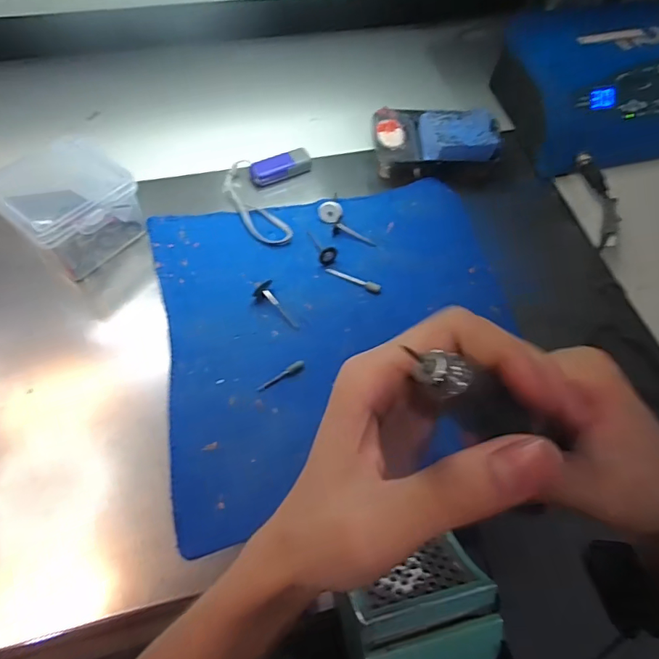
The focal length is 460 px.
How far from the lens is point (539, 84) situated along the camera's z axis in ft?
1.529

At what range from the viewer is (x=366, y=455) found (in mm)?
175

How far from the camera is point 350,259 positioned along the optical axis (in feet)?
1.383

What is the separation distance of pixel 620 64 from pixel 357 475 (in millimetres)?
518

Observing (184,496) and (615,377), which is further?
(184,496)

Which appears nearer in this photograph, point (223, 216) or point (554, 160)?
point (223, 216)

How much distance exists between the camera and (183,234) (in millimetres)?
423

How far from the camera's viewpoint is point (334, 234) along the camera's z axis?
435 mm

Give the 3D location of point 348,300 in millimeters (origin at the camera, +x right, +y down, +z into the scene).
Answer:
(17, -25, 403)

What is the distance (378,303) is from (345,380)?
22.4 centimetres

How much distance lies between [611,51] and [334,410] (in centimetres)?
50.9

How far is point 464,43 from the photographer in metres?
0.601

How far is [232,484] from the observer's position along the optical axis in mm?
325

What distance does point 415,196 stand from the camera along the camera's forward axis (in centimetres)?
46.2

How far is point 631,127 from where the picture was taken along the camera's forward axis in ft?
1.586

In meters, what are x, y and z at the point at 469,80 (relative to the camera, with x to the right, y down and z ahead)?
(0.175, -0.311, 0.579)

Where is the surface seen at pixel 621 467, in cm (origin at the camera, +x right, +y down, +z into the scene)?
(12.5, 5.9, 19.9)

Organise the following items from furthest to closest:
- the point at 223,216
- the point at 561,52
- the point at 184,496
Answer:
the point at 561,52 → the point at 223,216 → the point at 184,496

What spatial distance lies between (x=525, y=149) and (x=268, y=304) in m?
0.352

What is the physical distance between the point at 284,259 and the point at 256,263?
0.025m

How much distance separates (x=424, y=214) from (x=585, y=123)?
7.81 inches

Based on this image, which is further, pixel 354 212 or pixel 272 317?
pixel 354 212

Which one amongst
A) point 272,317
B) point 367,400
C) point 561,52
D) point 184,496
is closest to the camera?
point 367,400
